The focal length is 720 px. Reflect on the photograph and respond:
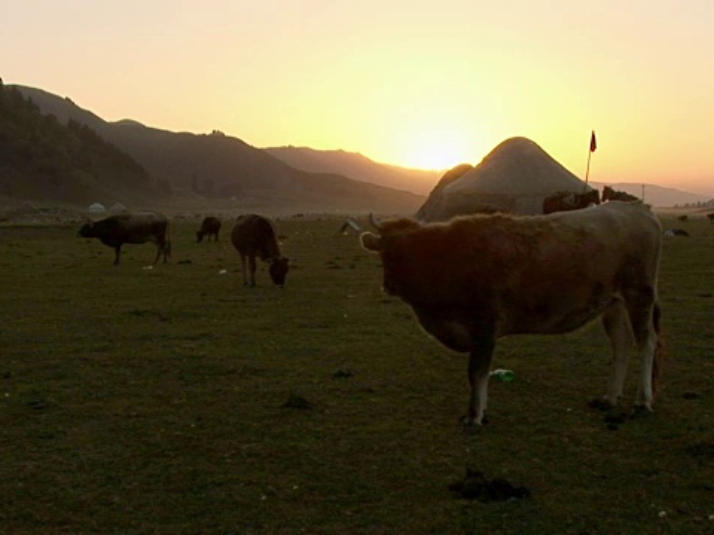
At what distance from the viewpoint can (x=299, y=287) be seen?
2180 cm

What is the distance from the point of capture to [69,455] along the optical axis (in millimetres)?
7600

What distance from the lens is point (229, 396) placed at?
9730mm

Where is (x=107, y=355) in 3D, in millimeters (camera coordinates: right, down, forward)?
(-4175, 1487, 12360)

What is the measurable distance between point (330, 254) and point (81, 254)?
40.5ft

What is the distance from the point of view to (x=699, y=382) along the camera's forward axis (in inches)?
398

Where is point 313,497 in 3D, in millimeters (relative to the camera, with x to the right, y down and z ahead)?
(-387, 2042, 6440)

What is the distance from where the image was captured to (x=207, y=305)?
18211 mm

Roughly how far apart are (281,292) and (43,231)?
4078 centimetres

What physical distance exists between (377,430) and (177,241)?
41230mm

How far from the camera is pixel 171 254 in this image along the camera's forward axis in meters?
36.3

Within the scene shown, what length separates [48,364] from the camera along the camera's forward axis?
38.5 feet

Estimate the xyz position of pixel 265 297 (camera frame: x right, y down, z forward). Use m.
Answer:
(-2.45, 0.82, 19.55)

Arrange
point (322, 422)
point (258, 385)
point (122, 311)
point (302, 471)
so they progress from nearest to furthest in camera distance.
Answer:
point (302, 471)
point (322, 422)
point (258, 385)
point (122, 311)

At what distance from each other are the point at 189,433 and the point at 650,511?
490cm

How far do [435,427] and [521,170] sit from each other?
196 feet

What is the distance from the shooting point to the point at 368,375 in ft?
35.3

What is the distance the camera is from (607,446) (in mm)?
7559

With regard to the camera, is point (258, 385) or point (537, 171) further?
point (537, 171)

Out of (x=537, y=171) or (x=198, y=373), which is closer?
(x=198, y=373)

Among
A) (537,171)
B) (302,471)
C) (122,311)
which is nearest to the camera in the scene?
(302,471)

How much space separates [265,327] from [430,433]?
741 centimetres

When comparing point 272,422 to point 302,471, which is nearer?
point 302,471
